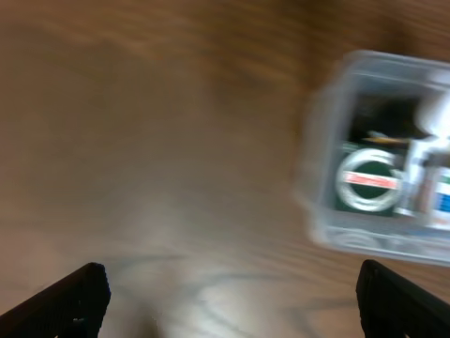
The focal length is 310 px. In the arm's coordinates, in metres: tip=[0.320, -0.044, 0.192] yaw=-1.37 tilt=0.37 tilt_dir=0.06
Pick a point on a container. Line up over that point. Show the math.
Container: pixel (409, 184)
Where the gripper would land: (213, 185)
Offset right in the picture ≈ 0.178 m
Offset up in the picture ≈ 0.005 m
Picture right, in the arm's axes = (cos(yaw), sin(yaw)) = (cos(-1.37), sin(-1.37)) = (0.199, -0.980)
Picture up, in the arm's axes = (-sin(yaw), cos(yaw)) = (0.980, 0.199)
Move = offset right * picture right + offset up * picture up = 0.178 * (0.199, -0.980) + 0.005 * (0.980, 0.199) = (0.040, -0.173) m
Target = tip + move = (0.320, -0.044) + (0.040, -0.173) = (0.360, -0.217) m
Distance to move = sqrt(0.040^2 + (-0.173)^2) = 0.178 m
Lined up to begin with (within 0.02 m)? 0.178 >= 0.02, so no
